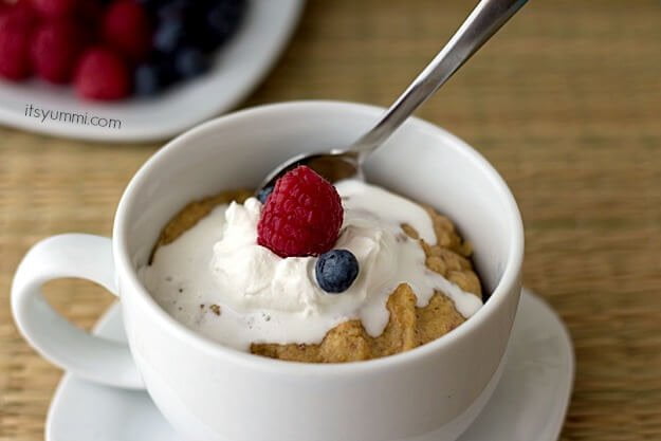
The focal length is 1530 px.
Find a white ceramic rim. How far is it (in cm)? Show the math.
Location: (312, 367)
Endpoints: (112, 246), (521, 253)
Size in the image = sqrt((521 - 112)**2 + (253 - 246)**2) = 409 px
True size ~ 9.9 cm
Depth = focal length * true size / size in the image = 1530 * 9.9 / 409 = 37.0 cm
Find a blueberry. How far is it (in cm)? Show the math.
Location: (336, 270)
Endpoints: (322, 288), (352, 253)
Size in the image = sqrt((352 - 322)**2 + (288 - 253)**2) = 46 px
True size ~ 1.1 cm
Depth = focal length * true size / size in the image = 1530 * 1.1 / 46 = 36.6 cm
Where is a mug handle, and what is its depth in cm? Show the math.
Location: (56, 326)
Endpoints: (43, 240), (101, 383)
Size in the image = sqrt((101 - 43)**2 + (383 - 240)**2) = 154 px
True size ~ 4.1 cm
Depth = focal length * true size / size in the image = 1530 * 4.1 / 154 = 40.7 cm
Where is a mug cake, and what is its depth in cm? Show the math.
Location: (313, 271)
Endpoints: (142, 268), (478, 277)
Size in the image = sqrt((478 - 142)**2 + (277 - 268)**2) = 336 px
True size ~ 8.4 cm
Depth = focal length * true size / size in the image = 1530 * 8.4 / 336 = 38.2 cm
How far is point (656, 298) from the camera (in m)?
0.476
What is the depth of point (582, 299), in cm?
47.7
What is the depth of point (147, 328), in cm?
36.6
